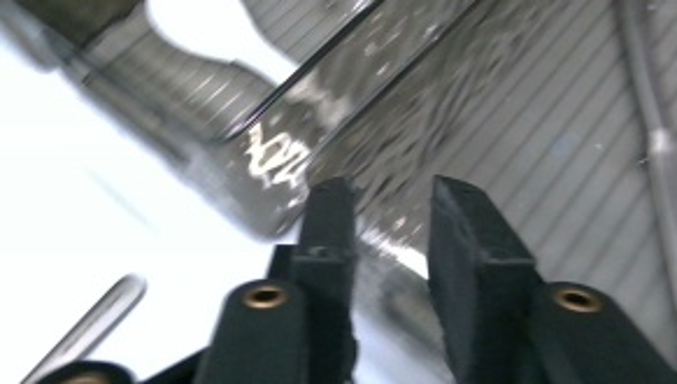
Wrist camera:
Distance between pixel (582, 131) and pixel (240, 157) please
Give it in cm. ~15.6 centimeters
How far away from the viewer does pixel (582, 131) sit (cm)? ~22.6 centimeters
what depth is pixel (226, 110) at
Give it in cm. ~25.1 centimeters
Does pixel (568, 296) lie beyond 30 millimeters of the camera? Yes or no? yes
